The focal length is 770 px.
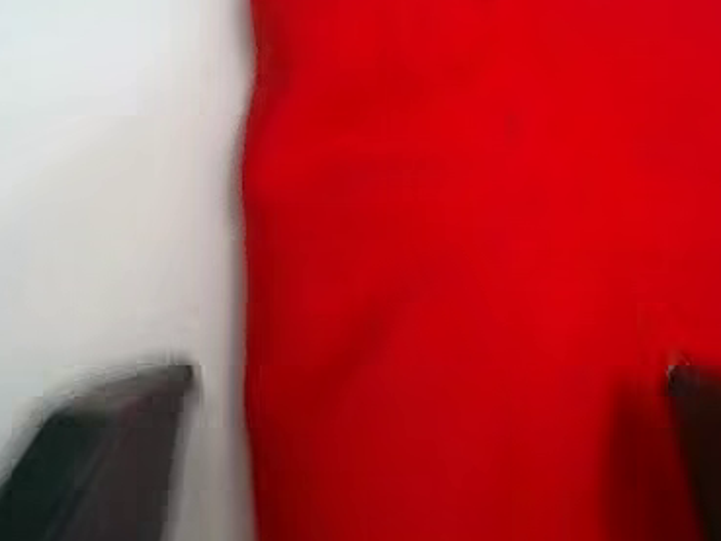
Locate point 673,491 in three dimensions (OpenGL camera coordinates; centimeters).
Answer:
(4.0, -2.8, -9.4)

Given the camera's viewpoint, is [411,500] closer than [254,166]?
Yes

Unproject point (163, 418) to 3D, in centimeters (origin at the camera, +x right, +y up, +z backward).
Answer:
(-2.1, -1.6, -8.2)

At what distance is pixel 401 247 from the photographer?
11.5 centimetres

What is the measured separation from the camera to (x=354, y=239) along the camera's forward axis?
0.12 meters

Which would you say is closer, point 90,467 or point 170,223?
point 90,467

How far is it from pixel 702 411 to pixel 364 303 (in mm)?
46

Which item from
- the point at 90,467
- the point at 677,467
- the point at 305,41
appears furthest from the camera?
the point at 305,41

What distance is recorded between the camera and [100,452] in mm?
69

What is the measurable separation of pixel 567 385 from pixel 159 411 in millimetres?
54

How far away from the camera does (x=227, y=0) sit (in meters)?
0.17

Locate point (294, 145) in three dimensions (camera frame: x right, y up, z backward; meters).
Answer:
(-0.011, 0.020, -0.128)

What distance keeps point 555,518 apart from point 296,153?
7.0 centimetres

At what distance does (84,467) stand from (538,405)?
5.8cm

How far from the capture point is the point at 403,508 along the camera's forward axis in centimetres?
8.8

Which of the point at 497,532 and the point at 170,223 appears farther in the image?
the point at 170,223

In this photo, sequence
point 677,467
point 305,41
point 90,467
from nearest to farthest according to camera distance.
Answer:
point 90,467, point 677,467, point 305,41

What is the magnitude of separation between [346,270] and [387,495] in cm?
3.5

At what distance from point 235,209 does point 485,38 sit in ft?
0.22

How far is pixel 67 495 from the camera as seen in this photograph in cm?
6.4

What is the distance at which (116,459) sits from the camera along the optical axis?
0.07m

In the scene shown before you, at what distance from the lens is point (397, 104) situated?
0.453 feet

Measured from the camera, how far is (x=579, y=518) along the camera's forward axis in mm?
90
